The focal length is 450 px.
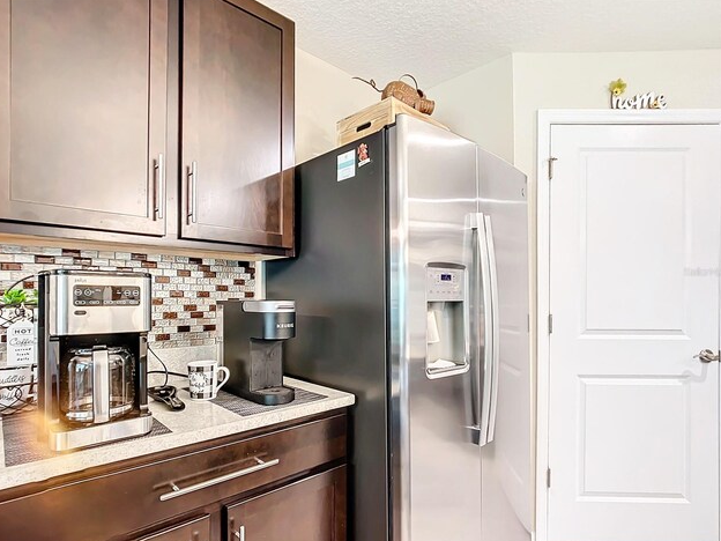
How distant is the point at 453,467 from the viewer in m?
1.50

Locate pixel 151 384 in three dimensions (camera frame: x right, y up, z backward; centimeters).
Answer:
(-78, -43, -167)

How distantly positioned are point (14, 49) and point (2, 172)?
1.03 ft

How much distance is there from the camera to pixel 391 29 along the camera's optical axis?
209cm

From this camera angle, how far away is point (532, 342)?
2.32 m

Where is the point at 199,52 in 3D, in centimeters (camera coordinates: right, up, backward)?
(-53, 71, -147)

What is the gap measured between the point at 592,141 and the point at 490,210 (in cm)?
99

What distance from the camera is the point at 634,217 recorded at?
7.48 feet

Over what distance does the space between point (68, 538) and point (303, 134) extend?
1.81m

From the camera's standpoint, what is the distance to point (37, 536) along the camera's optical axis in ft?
3.03

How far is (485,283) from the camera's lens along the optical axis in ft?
5.28

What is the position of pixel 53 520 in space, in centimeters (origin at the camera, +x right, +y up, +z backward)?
(-65, -53, -94)

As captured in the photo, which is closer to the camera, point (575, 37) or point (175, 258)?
point (175, 258)

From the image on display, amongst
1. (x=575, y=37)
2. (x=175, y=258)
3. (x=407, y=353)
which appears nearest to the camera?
(x=407, y=353)

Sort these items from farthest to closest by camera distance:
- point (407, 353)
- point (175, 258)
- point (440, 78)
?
point (440, 78)
point (175, 258)
point (407, 353)

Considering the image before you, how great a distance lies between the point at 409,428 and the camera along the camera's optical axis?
1377 mm

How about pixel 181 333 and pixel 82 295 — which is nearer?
pixel 82 295

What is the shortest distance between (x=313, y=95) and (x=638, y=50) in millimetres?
1676

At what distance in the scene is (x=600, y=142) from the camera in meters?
2.30

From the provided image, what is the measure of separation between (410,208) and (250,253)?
0.66 m

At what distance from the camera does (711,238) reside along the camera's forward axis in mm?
2233

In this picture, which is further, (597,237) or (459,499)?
(597,237)

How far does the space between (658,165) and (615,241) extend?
1.41 feet
